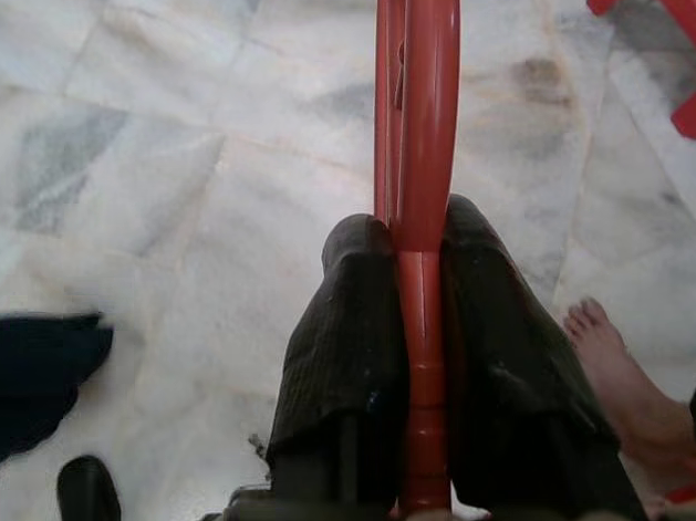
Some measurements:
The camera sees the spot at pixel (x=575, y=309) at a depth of 69.1cm.
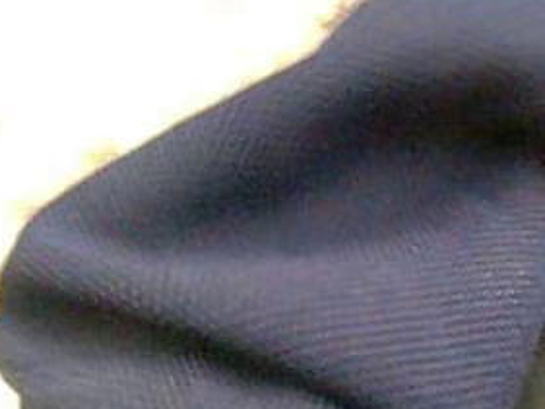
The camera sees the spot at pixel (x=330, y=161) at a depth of 7.1cm.
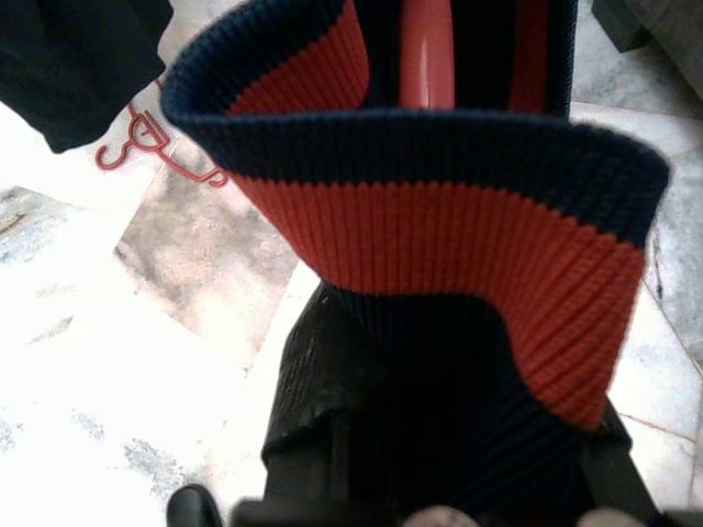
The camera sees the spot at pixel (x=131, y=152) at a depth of 79.3cm.
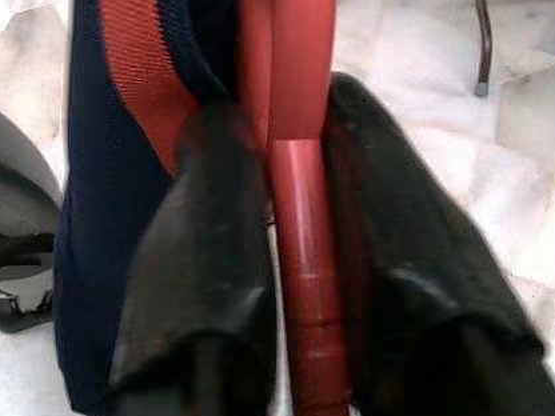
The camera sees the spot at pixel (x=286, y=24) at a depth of 6.7cm.
